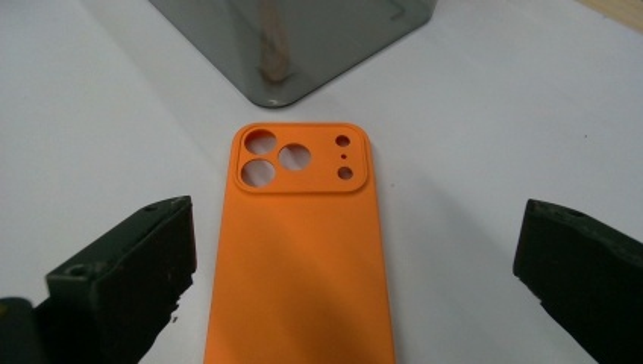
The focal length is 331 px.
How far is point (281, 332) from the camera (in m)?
0.132
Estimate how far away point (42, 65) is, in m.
0.214
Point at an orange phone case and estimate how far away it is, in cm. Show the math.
Location: (302, 249)
Opposite edges: (219, 243), (381, 243)
Size in pixels = 381 - 219 = 162 px
True size ~ 7.3 cm
Distance = focal length * true size / size in pixels = 331 * 7.3 / 162 = 14.9 cm
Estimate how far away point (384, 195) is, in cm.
17.6
